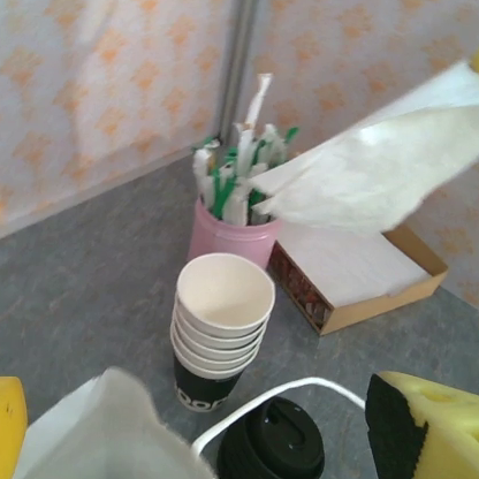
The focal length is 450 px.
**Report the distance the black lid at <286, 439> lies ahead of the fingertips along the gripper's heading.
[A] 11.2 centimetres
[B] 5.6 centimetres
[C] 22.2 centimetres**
[C]

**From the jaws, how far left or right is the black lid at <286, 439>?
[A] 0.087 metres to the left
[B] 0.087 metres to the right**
[B]

